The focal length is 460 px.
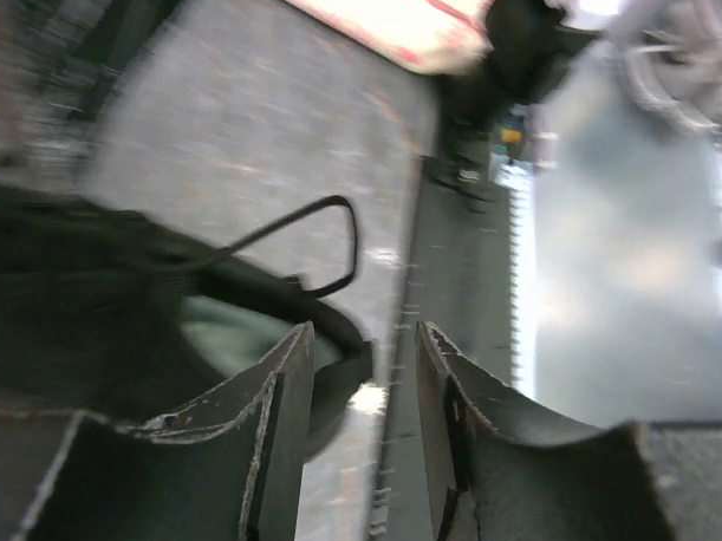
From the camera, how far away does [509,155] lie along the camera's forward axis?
0.488 metres

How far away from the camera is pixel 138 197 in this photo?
0.308 m

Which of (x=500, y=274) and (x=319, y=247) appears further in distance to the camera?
(x=500, y=274)

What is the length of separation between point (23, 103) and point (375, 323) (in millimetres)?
270

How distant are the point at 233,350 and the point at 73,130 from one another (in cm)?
15.4

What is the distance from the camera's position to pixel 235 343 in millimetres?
253

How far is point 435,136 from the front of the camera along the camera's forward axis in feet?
1.482

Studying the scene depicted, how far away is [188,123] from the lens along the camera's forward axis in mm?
343

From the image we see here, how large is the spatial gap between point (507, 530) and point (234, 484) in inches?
1.42

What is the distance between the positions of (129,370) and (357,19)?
14.76 inches

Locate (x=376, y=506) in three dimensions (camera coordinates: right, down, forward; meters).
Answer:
(0.010, 0.154, 0.299)

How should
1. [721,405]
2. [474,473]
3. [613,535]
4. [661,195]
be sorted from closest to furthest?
1. [613,535]
2. [474,473]
3. [721,405]
4. [661,195]

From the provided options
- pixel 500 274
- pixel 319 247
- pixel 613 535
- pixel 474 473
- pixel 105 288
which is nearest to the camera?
pixel 613 535

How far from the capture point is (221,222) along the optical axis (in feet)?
1.070

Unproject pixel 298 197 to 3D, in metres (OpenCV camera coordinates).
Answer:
(-0.048, -0.056, 0.360)

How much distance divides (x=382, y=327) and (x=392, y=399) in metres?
0.053

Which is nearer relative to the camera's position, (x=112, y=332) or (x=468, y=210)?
(x=112, y=332)

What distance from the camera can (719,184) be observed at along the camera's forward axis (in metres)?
0.674

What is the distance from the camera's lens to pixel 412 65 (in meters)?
0.458

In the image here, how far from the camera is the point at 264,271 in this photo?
0.232m

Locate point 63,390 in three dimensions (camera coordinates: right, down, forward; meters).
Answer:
(-0.132, 0.053, 0.204)

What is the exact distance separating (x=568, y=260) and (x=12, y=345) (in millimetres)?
451

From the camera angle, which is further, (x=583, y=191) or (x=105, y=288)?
(x=583, y=191)
